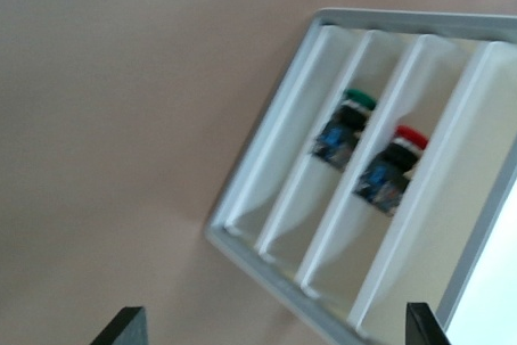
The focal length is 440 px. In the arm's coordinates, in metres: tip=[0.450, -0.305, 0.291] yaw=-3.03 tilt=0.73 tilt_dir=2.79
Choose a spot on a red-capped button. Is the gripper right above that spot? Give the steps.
Red-capped button: pixel (393, 167)
Where the gripper would land: (77, 120)
Error right in the picture ≈ 0.208 m
Error up in the picture ≈ -0.045 m
Picture right, in the arm's axes = (cos(yaw), sin(yaw)) = (cos(-3.03), sin(-3.03)) = (-0.994, -0.111)
Picture up, in the arm's axes = (-sin(yaw), cos(yaw)) = (0.111, -0.994)
Move = error right · picture right + error up · picture up = 0.208 · (-0.994, -0.111) + (-0.045) · (0.111, -0.994) = (-0.212, 0.022) m
Goal = tip + move = (0.450, -0.305) + (-0.212, 0.022) = (0.238, -0.283) m
Length of the move = √((-0.212)² + 0.022²) = 0.213 m
Lined up (within 0.02 m)? 0.213 ≥ 0.02, so no
